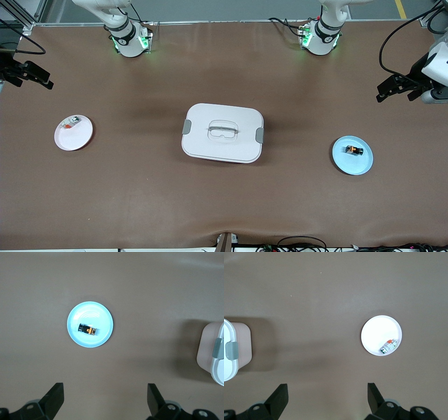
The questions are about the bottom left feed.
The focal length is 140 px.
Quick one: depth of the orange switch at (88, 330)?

55.8 cm

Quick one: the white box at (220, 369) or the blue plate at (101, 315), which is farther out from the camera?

the blue plate

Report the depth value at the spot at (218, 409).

60.8 cm

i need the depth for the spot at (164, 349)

59.4 cm

